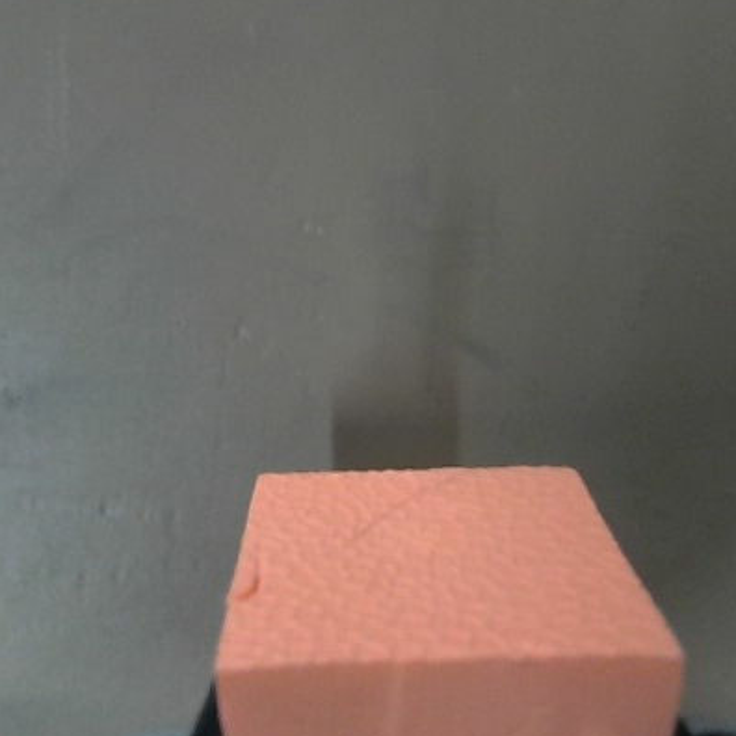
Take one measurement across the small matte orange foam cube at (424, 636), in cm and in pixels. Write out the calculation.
Physical size ≈ 5.9 cm
Edge pixels: (222, 636), (673, 636)
Apparent size = 673 - 222 = 451 px
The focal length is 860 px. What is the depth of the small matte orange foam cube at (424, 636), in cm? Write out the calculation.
Depth = focal length * physical size / apparent size = 860 * 5.9 / 451 = 11.3 cm
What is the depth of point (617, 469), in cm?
18.6
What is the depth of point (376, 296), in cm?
17.6
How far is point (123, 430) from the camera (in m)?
0.182
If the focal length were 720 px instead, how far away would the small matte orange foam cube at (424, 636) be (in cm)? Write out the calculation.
Depth = focal length * physical size / apparent size = 720 * 5.9 / 451 = 9.4 cm
